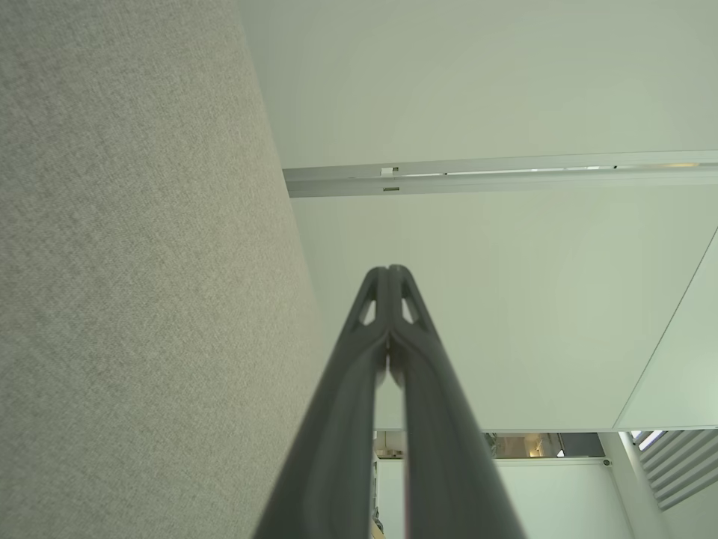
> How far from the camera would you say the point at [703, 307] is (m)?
0.808 m.
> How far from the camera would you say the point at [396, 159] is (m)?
0.715 m.
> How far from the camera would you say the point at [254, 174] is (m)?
0.340 m.
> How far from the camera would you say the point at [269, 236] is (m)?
0.376 m.
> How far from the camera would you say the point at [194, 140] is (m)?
0.246 m.
